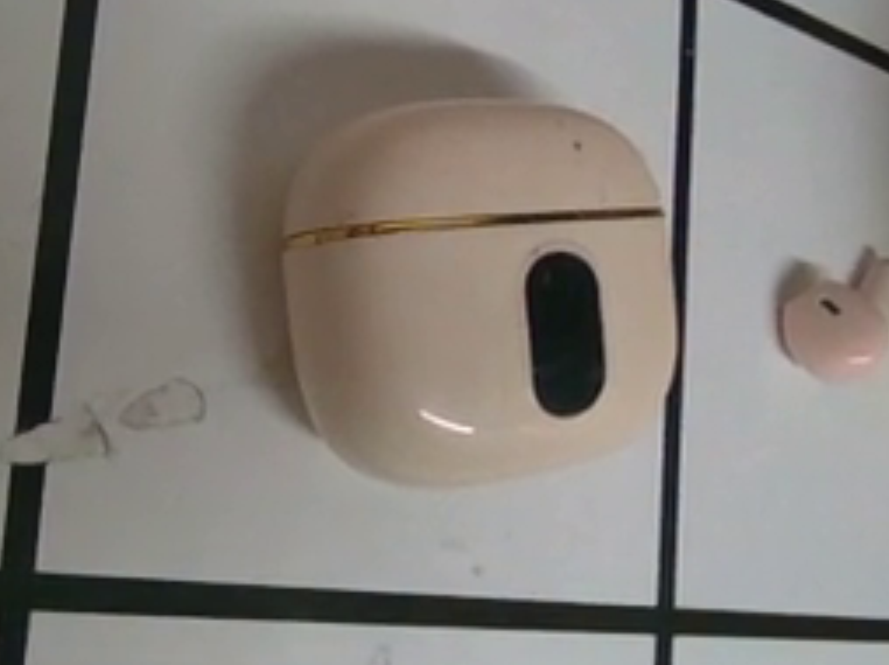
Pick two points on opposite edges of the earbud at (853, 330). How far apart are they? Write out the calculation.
Actual span ≈ 1.6 cm
Edges: (827, 280), (874, 369)
Apparent span = sqrt((874 - 827)^2 + (369 - 280)^2) = 101 px
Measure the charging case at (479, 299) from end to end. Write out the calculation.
Actual span ≈ 4.3 cm
Edges: (460, 103), (498, 476)
Apparent span = sqrt((498 - 460)^2 + (476 - 103)^2) = 375 px
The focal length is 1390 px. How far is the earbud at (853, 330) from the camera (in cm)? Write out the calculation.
Distance from the camera = focal length * actual span / apparent span = 1390 * 1.6 / 101 = 22.0 cm
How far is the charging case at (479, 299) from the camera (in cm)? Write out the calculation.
Distance from the camera = focal length * actual span / apparent span = 1390 * 4.3 / 375 = 15.9 cm
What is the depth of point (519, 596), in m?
0.183
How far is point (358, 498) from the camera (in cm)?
16.8
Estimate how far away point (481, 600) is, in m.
0.179
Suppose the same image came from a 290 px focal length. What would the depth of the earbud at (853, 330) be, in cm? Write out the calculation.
Distance from the camera = focal length * actual span / apparent span = 290 * 1.6 / 101 = 4.6 cm
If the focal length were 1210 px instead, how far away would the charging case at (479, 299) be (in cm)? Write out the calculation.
Distance from the camera = focal length * actual span / apparent span = 1210 * 4.3 / 375 = 13.9 cm
